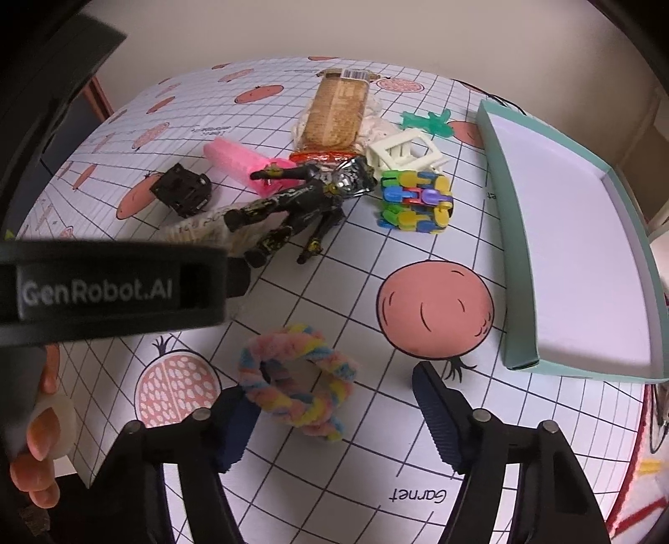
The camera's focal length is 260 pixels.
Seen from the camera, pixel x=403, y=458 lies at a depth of 10.5 centimeters.
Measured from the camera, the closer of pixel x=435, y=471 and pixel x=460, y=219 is pixel x=435, y=471.
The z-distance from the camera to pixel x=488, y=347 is 12.5 centimeters.
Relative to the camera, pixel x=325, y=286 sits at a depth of 14.3 centimeters.
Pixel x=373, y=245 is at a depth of 15.3 centimeters.
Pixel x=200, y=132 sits 23.2 centimeters from the camera.
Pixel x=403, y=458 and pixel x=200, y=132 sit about 36.4 centimeters from each other.
